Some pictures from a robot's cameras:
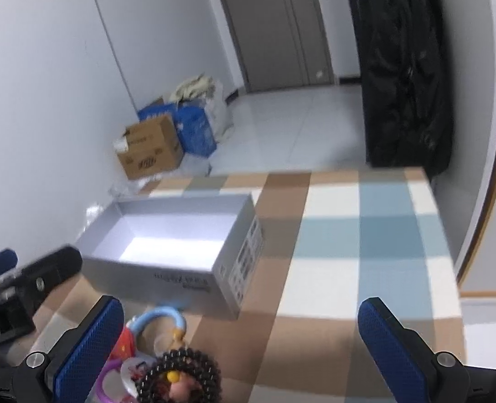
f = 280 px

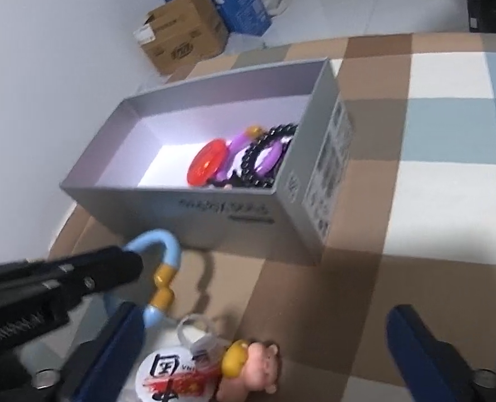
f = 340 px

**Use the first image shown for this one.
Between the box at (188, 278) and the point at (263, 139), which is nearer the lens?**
Looks like the box at (188, 278).

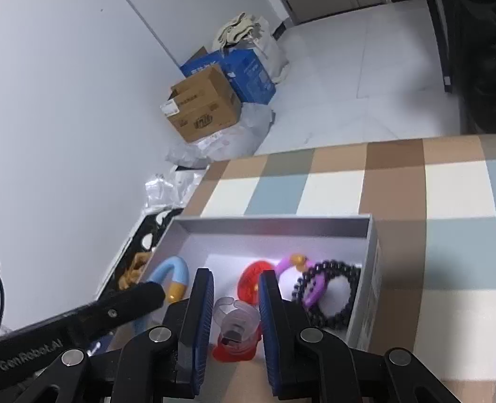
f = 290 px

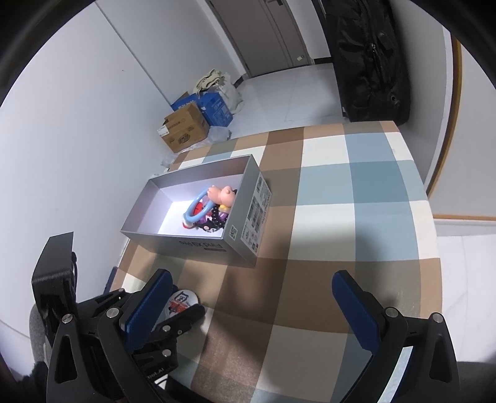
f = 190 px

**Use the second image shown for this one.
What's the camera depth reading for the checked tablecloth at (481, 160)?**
Roughly 16.2 cm.

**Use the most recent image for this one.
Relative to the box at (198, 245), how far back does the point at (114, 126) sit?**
By about 62.5 cm.

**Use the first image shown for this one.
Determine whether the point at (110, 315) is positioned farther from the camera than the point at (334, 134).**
no

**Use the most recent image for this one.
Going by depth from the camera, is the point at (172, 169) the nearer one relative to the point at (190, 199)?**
no

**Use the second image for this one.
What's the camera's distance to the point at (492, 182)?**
The point at (492, 182) sits about 15.1 cm away.

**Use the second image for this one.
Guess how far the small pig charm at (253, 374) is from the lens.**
I'd estimate 13.3 cm.

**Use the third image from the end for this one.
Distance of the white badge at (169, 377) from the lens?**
It's roughly 15.4 cm from the lens.

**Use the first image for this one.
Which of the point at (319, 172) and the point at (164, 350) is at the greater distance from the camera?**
Looks like the point at (319, 172).

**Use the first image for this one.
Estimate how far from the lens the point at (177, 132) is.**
134.9 cm or so.

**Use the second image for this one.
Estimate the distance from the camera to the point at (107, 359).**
Maybe 7.6 cm.

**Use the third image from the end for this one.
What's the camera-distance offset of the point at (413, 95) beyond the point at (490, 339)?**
Looks like 10.6 cm.

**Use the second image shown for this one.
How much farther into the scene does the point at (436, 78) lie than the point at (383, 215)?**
Roughly 4.3 cm farther from the camera.

